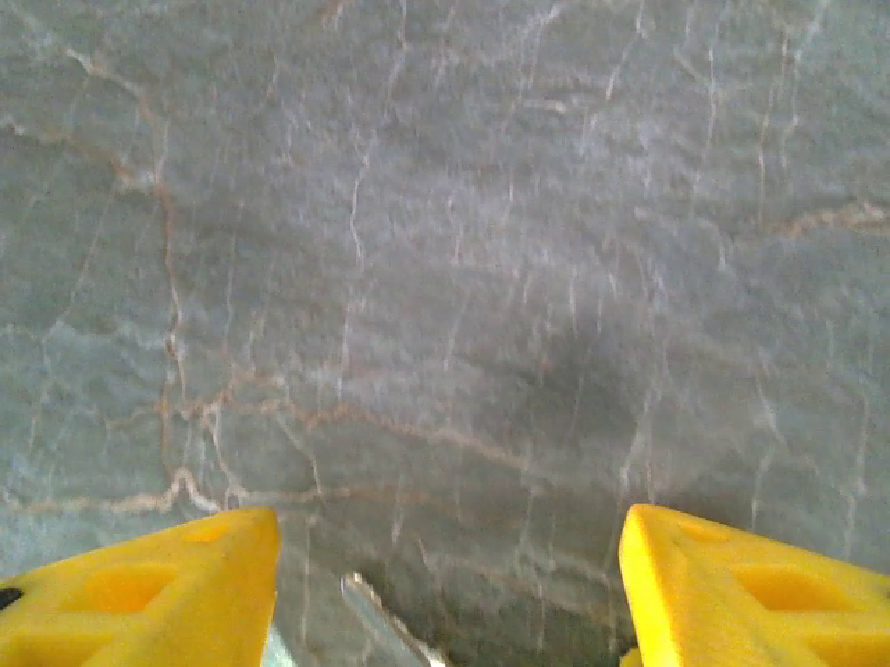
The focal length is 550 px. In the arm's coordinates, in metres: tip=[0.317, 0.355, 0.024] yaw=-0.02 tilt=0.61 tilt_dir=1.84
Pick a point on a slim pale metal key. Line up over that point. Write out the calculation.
Slim pale metal key: at (377, 620)
Where the gripper would land: (459, 525)
Error right in the picture ≈ -0.016 m
Error up in the picture ≈ -0.018 m
Picture right, in the arm's axes = (cos(yaw), sin(yaw)) = (cos(-0.02), sin(-0.02)) = (1.000, -0.020)
Picture up, in the arm's axes = (-sin(yaw), cos(yaw)) = (0.020, 1.000)
Move = error right × picture right + error up × picture up = -0.016 × (1.000, -0.020) + (-0.018) × (0.020, 1.000) = (-0.016, -0.018) m
Goal = tip + move = (0.317, 0.355) + (-0.016, -0.018) = (0.301, 0.337) m
Distance to move = √((-0.016)² + (-0.018)²) = 0.024 m
Lined up already (within 0.02 m)? 0.024 ≥ 0.02, so no
